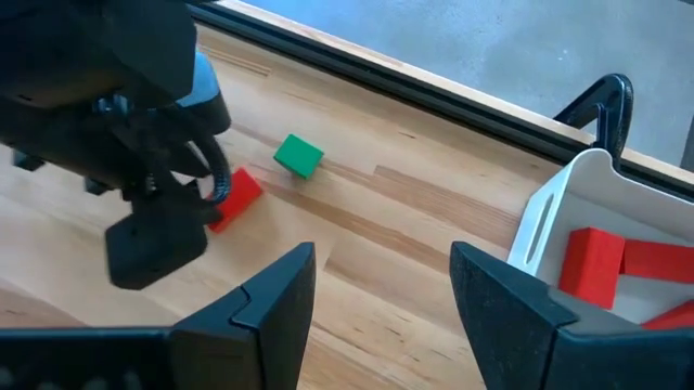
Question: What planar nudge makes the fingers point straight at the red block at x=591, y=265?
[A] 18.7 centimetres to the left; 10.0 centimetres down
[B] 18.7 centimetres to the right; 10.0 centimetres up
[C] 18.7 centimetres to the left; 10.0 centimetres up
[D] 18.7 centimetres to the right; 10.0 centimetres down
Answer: D

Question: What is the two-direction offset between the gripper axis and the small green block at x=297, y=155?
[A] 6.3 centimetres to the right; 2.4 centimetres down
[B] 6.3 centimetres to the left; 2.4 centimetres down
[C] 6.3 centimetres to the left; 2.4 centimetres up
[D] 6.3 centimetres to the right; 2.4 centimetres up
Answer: B

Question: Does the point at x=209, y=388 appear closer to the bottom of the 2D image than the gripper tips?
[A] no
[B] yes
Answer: B

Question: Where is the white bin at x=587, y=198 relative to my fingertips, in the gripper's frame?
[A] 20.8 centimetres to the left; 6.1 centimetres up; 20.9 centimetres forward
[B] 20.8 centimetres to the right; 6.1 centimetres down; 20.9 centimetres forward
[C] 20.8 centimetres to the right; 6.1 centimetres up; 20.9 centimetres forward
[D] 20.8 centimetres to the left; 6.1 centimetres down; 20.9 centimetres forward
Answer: B

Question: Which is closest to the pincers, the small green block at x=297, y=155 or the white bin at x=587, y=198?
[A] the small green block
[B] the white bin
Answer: A

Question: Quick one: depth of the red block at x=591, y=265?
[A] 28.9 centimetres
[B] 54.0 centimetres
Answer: A

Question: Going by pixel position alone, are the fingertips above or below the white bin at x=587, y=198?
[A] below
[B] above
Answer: A

